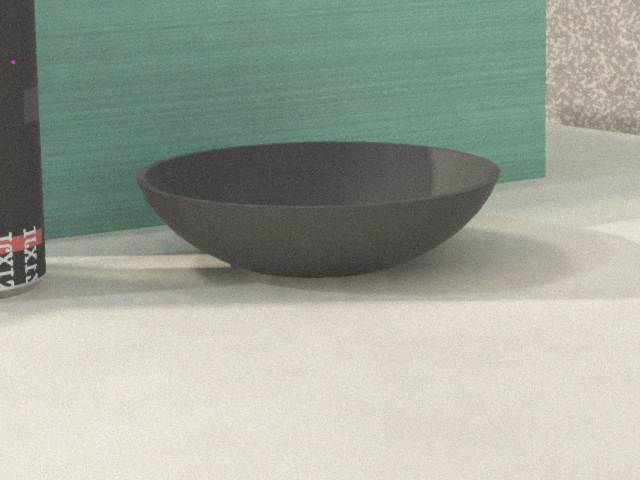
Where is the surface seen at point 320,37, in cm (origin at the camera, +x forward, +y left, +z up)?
(92.3, 0.0, 8.3)

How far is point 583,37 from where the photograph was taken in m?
3.616

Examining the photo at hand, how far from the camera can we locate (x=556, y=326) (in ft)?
2.411

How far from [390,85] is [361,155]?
6.4 centimetres

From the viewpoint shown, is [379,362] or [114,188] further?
[114,188]

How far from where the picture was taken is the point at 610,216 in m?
0.906

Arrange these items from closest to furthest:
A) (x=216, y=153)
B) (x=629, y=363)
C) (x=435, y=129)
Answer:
1. (x=629, y=363)
2. (x=216, y=153)
3. (x=435, y=129)

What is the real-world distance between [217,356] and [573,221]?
237 mm

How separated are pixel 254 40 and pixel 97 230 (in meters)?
0.100

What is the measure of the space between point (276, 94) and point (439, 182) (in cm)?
9.0

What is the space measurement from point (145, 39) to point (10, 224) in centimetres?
13.6

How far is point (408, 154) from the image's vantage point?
881 mm

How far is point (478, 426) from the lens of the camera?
628mm

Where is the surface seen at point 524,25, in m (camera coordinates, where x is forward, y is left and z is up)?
(0.971, -0.088, 0.092)

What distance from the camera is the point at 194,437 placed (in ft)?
2.041

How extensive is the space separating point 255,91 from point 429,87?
3.25 inches

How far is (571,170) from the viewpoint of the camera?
1.006 m

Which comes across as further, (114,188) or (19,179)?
(114,188)

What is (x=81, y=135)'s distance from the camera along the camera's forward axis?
2.886ft

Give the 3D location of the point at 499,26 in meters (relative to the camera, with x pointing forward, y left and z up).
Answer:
(0.965, -0.077, 0.091)

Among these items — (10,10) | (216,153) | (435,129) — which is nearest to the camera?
(10,10)

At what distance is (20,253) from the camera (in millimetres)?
783
